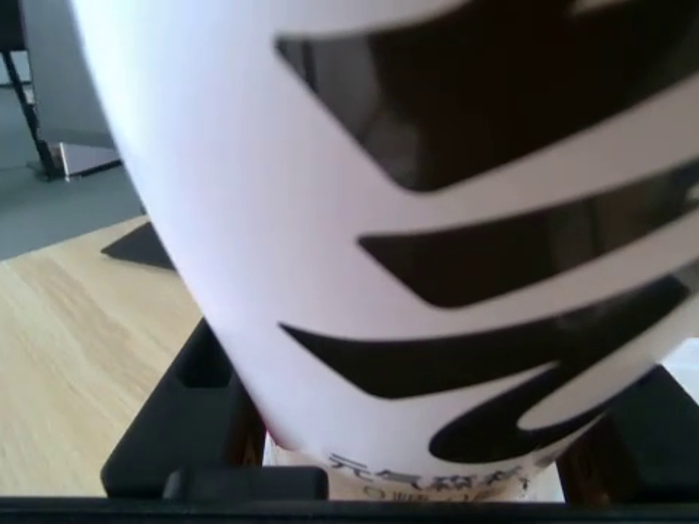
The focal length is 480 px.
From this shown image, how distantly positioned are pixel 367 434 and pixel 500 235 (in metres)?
0.037

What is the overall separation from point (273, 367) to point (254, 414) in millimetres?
27

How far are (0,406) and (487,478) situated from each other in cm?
38.7

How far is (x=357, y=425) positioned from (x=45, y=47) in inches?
26.20

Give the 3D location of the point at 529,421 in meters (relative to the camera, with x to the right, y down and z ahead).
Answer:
(0.024, 0.021, 0.062)

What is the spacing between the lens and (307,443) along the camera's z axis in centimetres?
7.5

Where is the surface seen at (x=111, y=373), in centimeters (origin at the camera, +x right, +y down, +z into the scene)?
(-18.2, 8.5, 37.0)

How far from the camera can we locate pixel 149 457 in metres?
0.069

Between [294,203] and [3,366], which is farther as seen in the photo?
[3,366]

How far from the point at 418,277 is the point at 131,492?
5.2 cm

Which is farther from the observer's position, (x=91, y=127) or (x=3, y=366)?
(x=91, y=127)

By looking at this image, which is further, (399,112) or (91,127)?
(91,127)

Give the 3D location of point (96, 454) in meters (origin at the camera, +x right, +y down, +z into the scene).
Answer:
(-0.160, 0.123, 0.306)

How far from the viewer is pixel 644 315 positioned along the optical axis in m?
0.049

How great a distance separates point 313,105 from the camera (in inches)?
1.48

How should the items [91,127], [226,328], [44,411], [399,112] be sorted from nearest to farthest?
1. [399,112]
2. [226,328]
3. [44,411]
4. [91,127]

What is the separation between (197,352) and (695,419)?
0.084m

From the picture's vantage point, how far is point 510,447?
2.64 inches

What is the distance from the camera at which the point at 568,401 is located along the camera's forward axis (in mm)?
60

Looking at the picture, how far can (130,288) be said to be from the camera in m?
0.474

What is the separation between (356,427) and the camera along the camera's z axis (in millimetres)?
65

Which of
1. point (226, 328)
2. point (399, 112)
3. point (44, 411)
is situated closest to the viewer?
point (399, 112)

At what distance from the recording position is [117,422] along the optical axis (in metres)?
0.329
